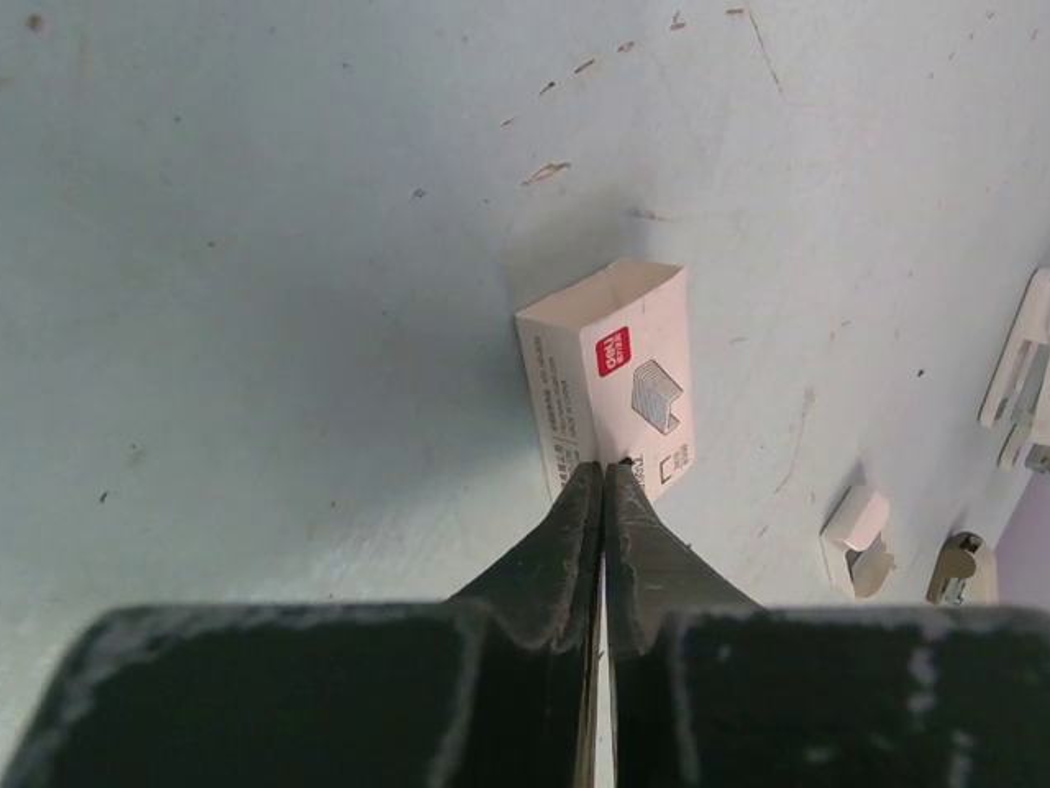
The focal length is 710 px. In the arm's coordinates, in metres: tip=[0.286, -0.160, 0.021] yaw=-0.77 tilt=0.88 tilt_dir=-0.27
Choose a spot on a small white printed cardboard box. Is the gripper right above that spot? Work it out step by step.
Small white printed cardboard box: at (602, 332)
Going straight down, the gripper lands at: (553, 454)
Offset right in the image ≈ -0.002 m
Offset up in the image ≈ 0.035 m
Image right, in the arm's axes = (cos(yaw), sin(yaw)) = (cos(-0.77), sin(-0.77)) = (0.718, -0.696)
Image up, in the arm's axes = (-sin(yaw), cos(yaw)) = (0.696, 0.718)
Move = offset right × image right + offset up × image up = -0.002 × (0.718, -0.696) + 0.035 × (0.696, 0.718) = (0.023, 0.027) m
New position = tip + move = (0.286, -0.160) + (0.023, 0.027) = (0.309, -0.133) m
Distance to move = √(0.023² + 0.027²) = 0.035 m
Lined up (within 0.02 m)? 0.035 ≥ 0.02, so no
